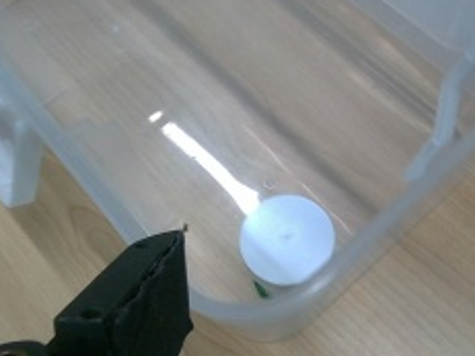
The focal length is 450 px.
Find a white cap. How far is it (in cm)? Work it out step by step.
Position in the image: (286, 237)
Opposite edges: (253, 272), (320, 205)
Apparent span = √((320 - 253)² + (272 - 205)²) = 95 px
Physical span ≈ 4.0 cm
Depth = focal length × physical span / apparent span = 450 × 4.0 / 95 = 18.9 cm
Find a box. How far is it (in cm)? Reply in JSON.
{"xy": [404, 157], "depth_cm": 26.3}
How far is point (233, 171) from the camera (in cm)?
26.0
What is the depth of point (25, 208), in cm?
25.3
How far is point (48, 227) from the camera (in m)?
0.249
